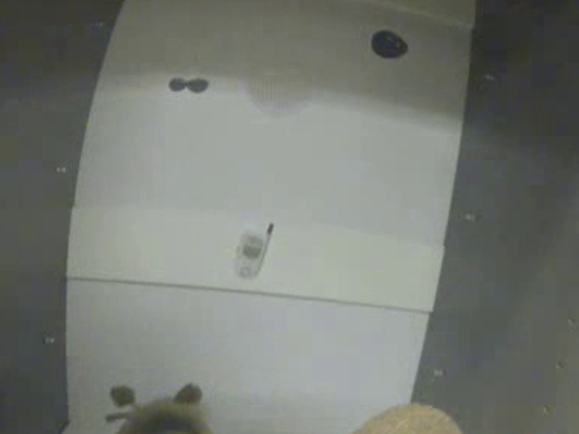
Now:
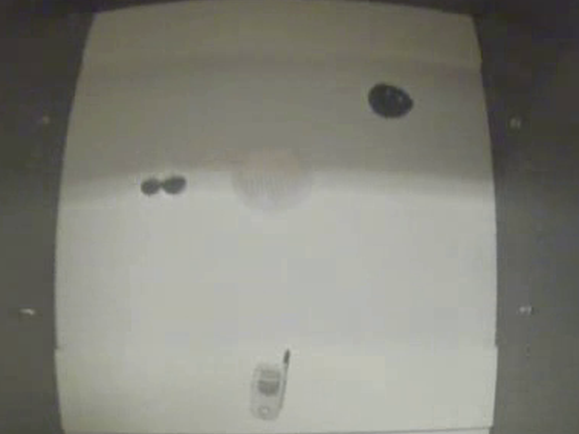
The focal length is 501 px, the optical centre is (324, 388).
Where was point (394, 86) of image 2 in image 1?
[396, 33]
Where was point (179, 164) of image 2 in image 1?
[204, 70]
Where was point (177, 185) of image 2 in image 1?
[201, 86]
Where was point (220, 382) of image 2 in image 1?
[212, 244]
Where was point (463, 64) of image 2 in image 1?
[459, 24]
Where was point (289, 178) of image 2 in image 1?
[296, 92]
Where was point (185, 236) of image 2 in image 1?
[201, 127]
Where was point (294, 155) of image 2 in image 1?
[303, 74]
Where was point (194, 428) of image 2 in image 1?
[183, 285]
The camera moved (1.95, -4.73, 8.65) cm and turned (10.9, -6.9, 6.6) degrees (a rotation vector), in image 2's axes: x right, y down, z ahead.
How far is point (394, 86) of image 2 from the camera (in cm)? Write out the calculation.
In image 1: (396, 33)
Lens distortion: too large to triangulate
Depth by eye ≈ 35.7 cm
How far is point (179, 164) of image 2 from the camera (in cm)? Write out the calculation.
In image 1: (204, 70)
Lens distortion: too large to triangulate
Depth by eye ≈ 35.4 cm
